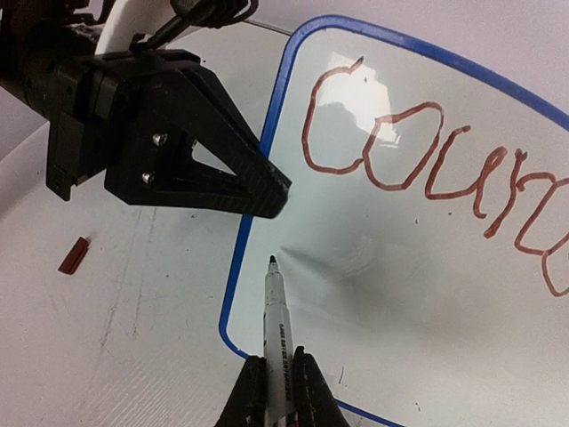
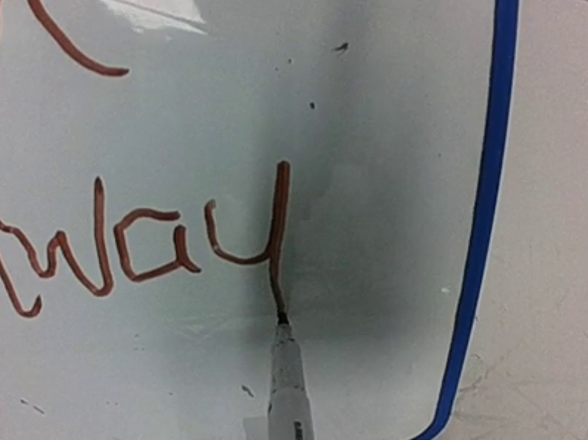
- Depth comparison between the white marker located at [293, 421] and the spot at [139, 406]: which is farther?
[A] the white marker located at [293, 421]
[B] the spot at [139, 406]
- B
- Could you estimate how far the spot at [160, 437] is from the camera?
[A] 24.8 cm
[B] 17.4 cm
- B
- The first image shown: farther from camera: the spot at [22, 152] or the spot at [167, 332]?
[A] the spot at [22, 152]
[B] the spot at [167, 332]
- A
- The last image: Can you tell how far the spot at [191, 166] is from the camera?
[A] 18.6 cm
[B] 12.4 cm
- B
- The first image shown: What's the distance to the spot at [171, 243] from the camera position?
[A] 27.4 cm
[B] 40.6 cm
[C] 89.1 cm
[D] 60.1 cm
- A
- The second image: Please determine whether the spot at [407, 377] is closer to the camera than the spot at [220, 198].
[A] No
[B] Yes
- A
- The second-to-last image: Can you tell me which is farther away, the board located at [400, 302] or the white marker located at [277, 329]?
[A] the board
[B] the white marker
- A
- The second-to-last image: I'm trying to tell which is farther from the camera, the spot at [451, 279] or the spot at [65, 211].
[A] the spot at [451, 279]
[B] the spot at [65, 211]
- B
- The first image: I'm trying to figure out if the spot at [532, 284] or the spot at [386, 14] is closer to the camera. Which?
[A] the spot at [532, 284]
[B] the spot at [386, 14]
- A
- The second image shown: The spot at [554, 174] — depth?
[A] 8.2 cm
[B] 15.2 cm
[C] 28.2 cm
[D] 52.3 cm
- C
